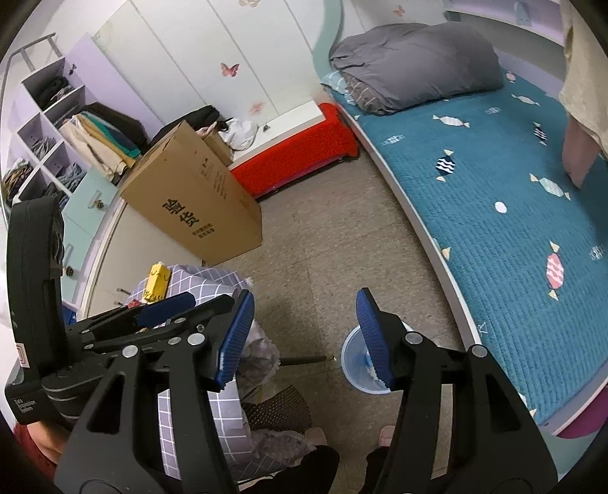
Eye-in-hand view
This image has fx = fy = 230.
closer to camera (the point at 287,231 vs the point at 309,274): point at 309,274
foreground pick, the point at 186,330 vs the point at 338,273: point at 186,330
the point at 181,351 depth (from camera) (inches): 2.6
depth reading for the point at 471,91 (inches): 30.6
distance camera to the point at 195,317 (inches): 4.8
